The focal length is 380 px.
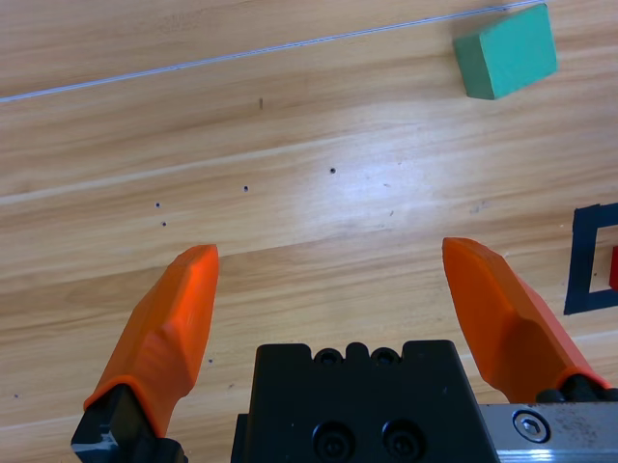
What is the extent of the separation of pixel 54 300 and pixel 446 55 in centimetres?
36.4

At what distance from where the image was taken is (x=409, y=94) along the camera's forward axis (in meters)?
0.268

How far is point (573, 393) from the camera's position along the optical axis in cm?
7.5

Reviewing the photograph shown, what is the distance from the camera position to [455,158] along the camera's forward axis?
286 mm

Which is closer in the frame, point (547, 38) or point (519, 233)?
point (547, 38)

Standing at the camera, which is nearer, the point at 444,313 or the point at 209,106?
the point at 209,106

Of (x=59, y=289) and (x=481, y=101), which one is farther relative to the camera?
(x=59, y=289)

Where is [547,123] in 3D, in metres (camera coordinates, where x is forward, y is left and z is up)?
(0.278, -0.177, 0.082)

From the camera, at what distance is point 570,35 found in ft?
0.841

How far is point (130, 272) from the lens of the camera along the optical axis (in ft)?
1.026

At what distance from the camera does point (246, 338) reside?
1.118ft

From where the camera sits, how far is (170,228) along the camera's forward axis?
11.80 inches

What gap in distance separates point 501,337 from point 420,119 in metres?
0.213

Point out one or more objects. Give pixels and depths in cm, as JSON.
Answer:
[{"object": "teal-green cube", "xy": [507, 65], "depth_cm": 22.4}, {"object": "tape square", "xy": [584, 261], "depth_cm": 32.2}]

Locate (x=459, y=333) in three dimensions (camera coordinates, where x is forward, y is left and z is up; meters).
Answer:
(0.347, -0.138, -0.091)

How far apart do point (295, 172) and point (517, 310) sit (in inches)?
8.48

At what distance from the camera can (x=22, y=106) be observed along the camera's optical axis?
0.263 m

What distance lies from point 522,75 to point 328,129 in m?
0.126
